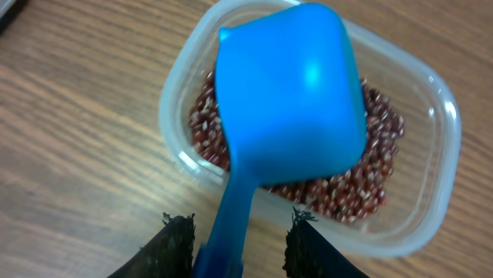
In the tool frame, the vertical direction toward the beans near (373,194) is down.
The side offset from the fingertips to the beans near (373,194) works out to 8.2 cm right.
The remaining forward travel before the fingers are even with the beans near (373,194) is 5.8 cm.
